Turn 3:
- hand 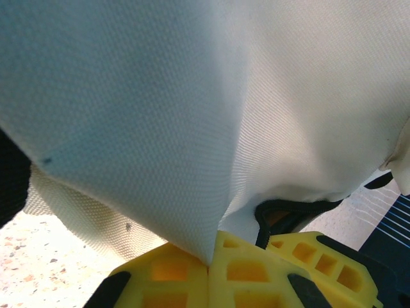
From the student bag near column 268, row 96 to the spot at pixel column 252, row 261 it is seven centimetres.
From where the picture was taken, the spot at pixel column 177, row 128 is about six centimetres away.
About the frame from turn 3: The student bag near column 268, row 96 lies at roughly eleven centimetres from the camera.
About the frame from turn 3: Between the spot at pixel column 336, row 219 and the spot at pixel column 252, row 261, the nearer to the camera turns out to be the spot at pixel column 252, row 261.
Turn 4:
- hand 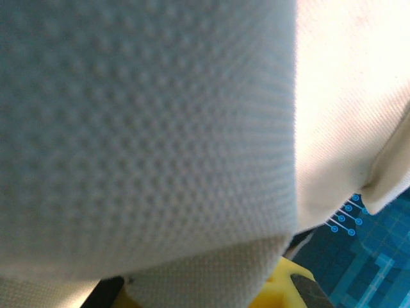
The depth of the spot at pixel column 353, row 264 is sixty-seven centimetres.
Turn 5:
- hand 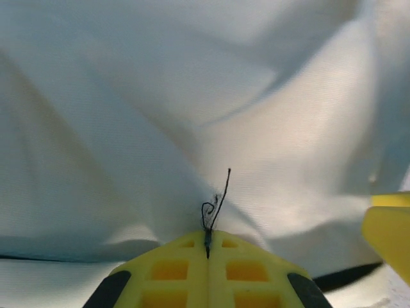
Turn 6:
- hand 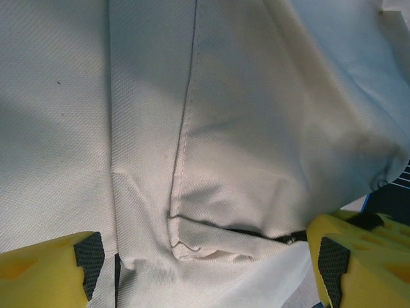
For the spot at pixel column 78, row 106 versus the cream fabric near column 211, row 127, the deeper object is the cream fabric near column 211, row 127.
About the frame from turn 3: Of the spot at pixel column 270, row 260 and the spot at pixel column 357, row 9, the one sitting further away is the spot at pixel column 357, row 9.
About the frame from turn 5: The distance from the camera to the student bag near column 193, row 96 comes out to nine centimetres.
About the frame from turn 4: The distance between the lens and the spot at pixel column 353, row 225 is seventy centimetres.
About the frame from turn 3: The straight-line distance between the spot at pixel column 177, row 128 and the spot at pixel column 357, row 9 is ten centimetres.
